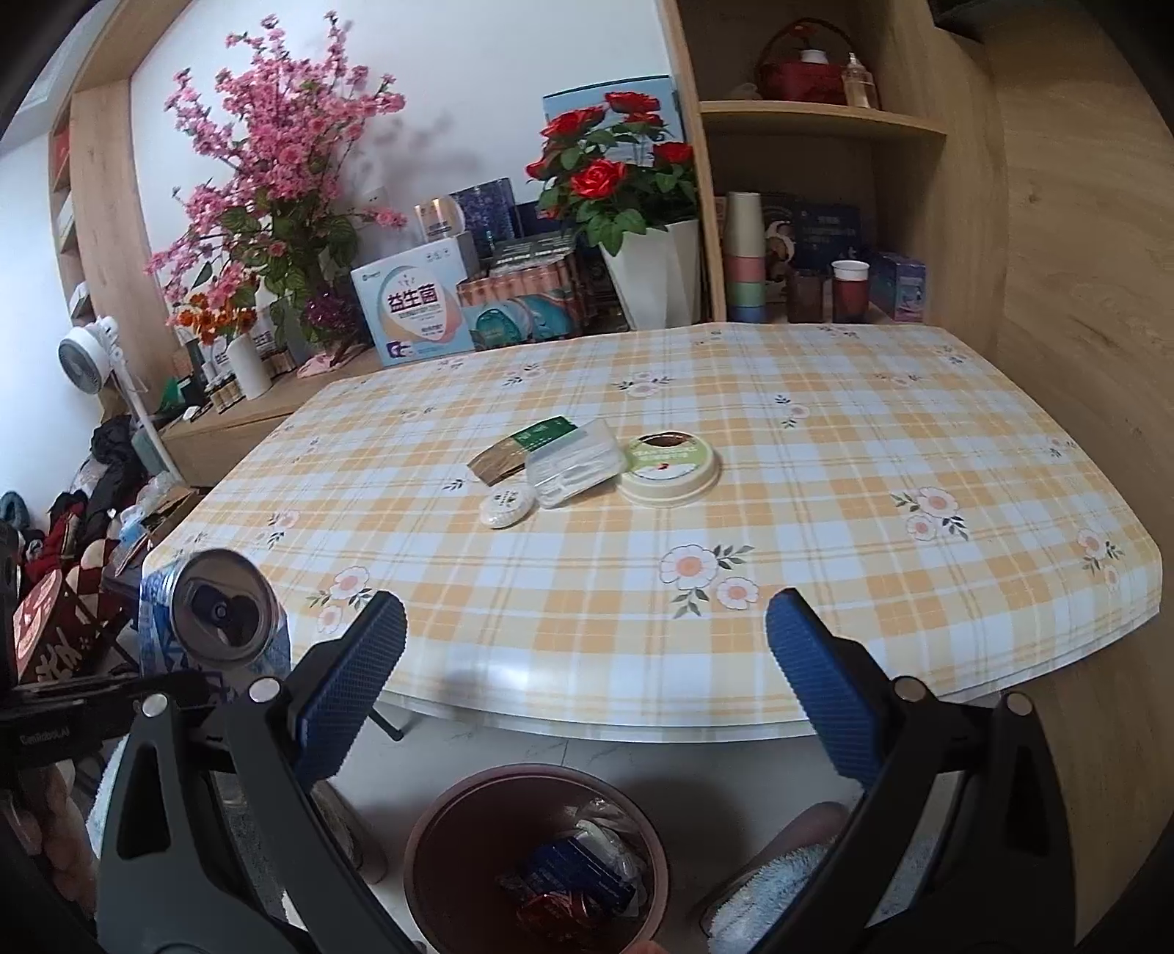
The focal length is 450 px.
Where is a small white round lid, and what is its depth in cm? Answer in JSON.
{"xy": [505, 507], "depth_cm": 35.3}
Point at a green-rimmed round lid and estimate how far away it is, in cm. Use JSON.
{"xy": [672, 470], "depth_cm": 34.6}
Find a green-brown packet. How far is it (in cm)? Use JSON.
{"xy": [524, 445], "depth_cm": 43.6}
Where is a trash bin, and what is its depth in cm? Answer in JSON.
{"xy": [447, 830], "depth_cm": 35.3}
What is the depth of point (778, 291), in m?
0.78
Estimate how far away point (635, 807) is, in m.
0.33
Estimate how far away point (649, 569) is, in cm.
29.3
